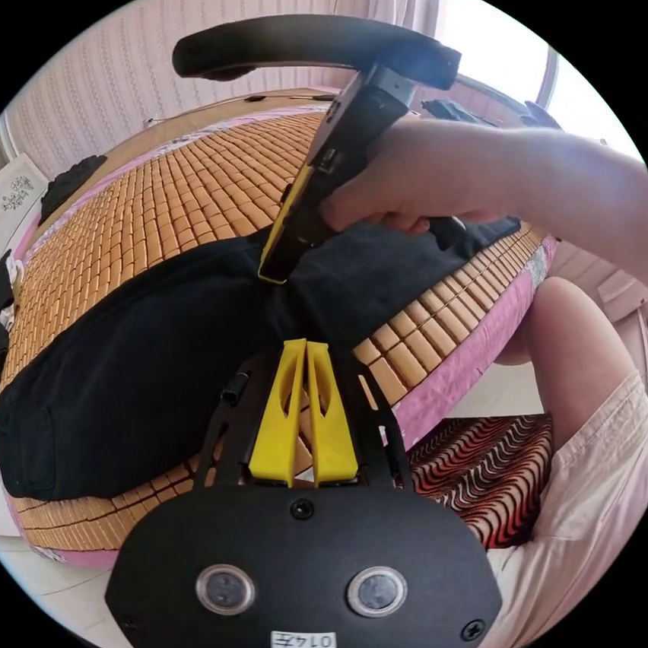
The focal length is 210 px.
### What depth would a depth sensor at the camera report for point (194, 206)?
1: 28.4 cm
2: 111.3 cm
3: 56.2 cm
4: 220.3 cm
1: 28.4 cm

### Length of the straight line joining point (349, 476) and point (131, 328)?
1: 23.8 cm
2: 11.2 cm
1: 23.8 cm

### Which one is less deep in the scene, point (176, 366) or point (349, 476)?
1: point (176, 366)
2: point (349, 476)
2: point (349, 476)

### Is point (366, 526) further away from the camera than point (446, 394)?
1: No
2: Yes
1: No

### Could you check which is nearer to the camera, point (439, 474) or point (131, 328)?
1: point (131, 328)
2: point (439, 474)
1: point (131, 328)

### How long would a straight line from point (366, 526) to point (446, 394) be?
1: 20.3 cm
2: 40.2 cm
1: 20.3 cm

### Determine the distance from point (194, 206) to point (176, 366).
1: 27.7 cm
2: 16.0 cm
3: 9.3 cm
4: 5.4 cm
1: 27.7 cm

